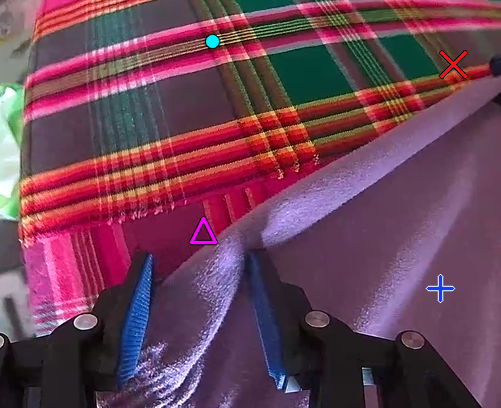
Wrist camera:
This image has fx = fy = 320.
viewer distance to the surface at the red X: 0.173 meters.
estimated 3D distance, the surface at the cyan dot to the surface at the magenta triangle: 0.108 meters.
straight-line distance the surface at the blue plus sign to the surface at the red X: 0.148 meters.
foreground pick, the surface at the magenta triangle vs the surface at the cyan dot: The surface at the magenta triangle.
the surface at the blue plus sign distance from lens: 0.126 meters.
